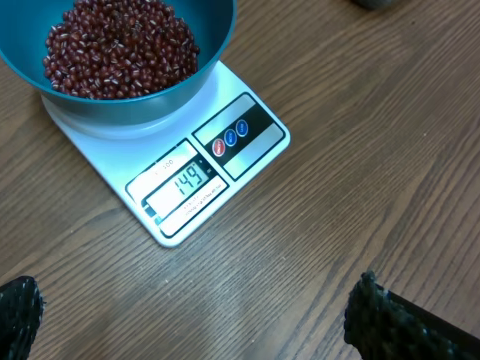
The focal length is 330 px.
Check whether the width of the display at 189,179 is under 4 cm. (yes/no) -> Yes.
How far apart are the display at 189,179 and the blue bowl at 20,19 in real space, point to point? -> 17.5 cm.
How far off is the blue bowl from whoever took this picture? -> 24.0 cm.
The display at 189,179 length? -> 5.1 cm.
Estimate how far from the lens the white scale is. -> 27.1 cm.
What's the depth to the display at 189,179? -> 26.9 cm.
